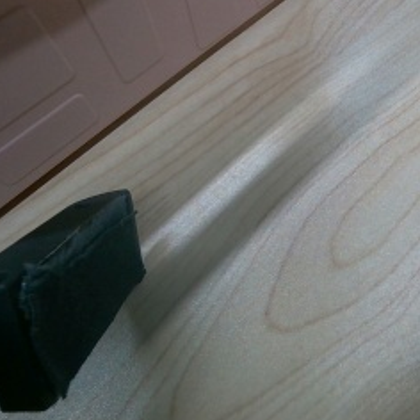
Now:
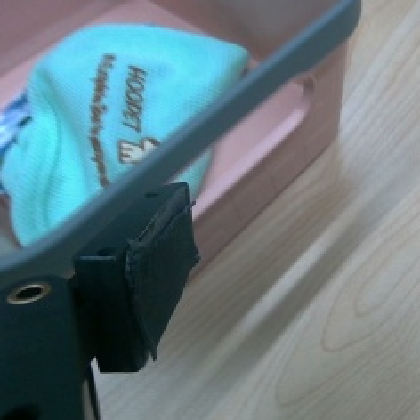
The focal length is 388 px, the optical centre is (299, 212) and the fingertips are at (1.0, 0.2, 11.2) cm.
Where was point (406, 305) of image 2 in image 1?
out of view
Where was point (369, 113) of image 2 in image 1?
out of view
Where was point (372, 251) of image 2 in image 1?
[367, 155]
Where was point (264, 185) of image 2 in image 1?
[177, 31]
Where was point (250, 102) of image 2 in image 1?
out of view
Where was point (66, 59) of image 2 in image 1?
out of view
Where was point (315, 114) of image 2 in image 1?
out of view
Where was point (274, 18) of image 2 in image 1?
out of view
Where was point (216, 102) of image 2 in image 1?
out of view
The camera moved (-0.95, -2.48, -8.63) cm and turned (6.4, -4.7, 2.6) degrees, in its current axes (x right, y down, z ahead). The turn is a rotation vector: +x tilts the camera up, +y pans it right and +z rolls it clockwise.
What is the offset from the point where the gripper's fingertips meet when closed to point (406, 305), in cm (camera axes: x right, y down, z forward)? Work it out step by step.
In image 1: out of view, so can't triangulate
Estimated depth ~ 18.2 cm
Right of the camera = (x - centre x) * depth / focal length = (406 - 299) * 18.2 / 388 = 5.0 cm
Down from the camera = (y - centre y) * depth / focal length = (305 - 212) * 18.2 / 388 = 4.4 cm
From the fingertips = (right, down, depth) - fingertips = (5.0, 4.4, 18.2) - (1.0, 0.2, 11.2) = (4.0, 4.2, 7.0) cm
Between the fingers? no
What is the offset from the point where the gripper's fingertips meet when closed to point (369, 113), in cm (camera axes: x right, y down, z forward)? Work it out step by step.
In image 1: out of view, so can't triangulate
Estimated depth ~ 23.9 cm
Right of the camera = (x - centre x) * depth / focal length = (369 - 299) * 23.9 / 388 = 4.3 cm
Down from the camera = (y - centre y) * depth / focal length = (113 - 212) * 23.9 / 388 = -6.1 cm
From the fingertips = (right, down, depth) - fingertips = (4.3, -6.1, 23.9) - (1.0, 0.2, 11.2) = (3.3, -6.3, 12.7) cm
Between the fingers? no
